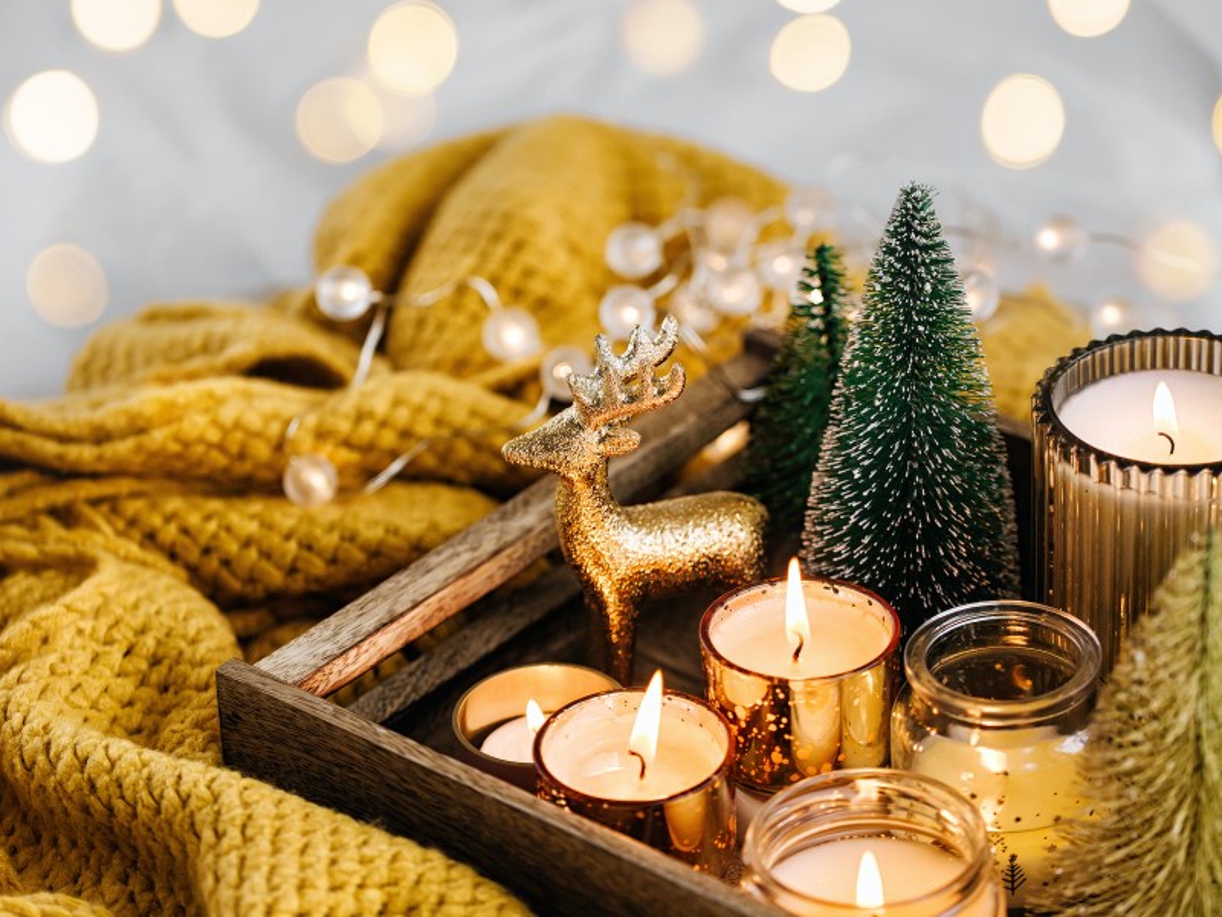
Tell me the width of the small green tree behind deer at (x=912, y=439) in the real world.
Around 2.4 inches
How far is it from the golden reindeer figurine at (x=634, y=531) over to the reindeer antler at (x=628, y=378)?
Around 2.5 inches
